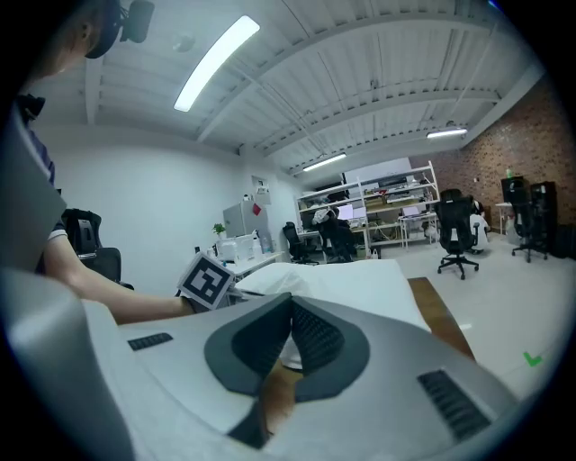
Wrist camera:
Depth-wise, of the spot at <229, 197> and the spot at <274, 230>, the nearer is the spot at <229, 197>.
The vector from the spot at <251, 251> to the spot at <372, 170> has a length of 5.98 m.
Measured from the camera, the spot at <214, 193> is 2.01 m away.
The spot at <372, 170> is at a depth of 4.98 m.
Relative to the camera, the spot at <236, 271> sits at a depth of 1.01 m.
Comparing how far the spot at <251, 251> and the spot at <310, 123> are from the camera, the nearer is the spot at <251, 251>.
